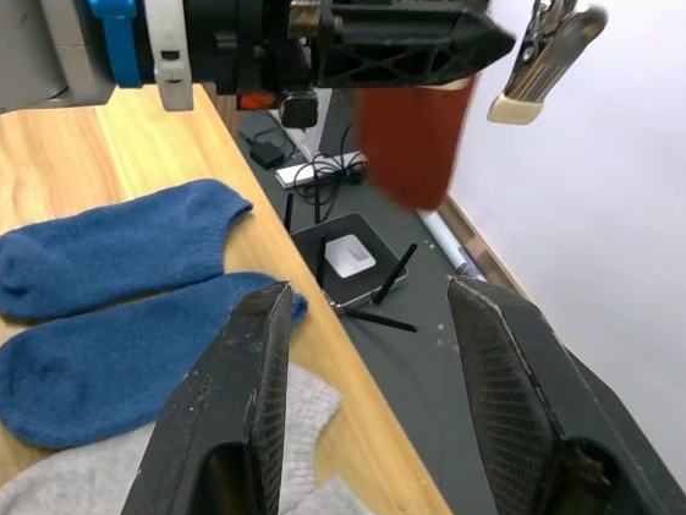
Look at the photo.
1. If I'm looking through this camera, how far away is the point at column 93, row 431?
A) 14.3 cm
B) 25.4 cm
B
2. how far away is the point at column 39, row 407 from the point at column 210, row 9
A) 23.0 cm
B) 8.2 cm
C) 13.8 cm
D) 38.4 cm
A
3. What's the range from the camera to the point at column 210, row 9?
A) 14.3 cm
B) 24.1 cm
A
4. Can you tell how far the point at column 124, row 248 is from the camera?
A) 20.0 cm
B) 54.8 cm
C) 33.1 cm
C
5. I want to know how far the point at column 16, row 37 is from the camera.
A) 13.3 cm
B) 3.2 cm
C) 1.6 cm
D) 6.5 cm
A
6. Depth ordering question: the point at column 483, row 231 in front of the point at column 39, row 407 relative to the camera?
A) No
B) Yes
A
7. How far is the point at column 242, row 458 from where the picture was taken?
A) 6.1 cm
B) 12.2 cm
A
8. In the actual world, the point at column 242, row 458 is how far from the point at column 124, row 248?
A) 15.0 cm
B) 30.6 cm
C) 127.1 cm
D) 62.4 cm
B
